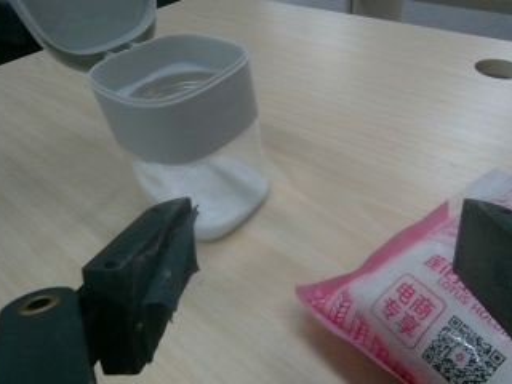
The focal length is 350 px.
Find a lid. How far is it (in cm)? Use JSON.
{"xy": [84, 29], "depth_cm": 19.0}
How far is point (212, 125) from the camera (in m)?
0.174
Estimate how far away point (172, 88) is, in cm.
20.9
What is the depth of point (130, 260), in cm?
6.5
